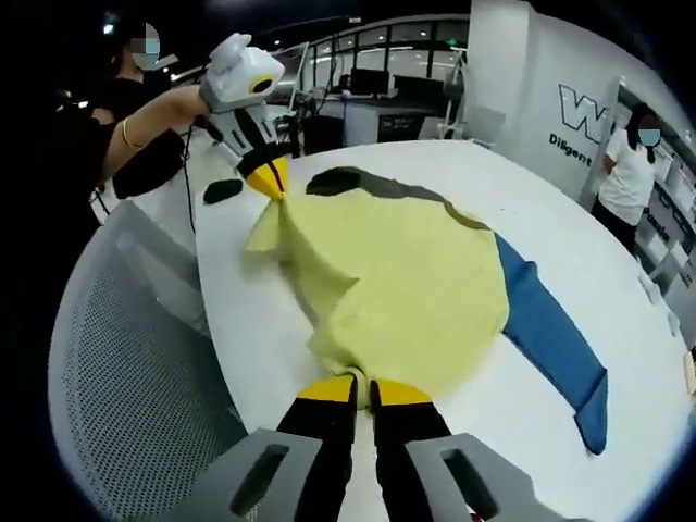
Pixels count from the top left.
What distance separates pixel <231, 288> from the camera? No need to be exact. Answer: 27 cm
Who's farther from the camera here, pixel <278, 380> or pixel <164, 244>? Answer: pixel <164, 244>
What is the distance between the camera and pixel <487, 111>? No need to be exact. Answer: 156 cm
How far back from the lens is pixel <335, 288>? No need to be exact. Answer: 24 cm
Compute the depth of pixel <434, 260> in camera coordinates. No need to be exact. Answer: 31 cm
